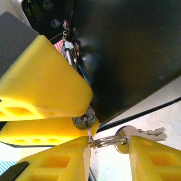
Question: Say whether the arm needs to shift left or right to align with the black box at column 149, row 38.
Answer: My answer: right.

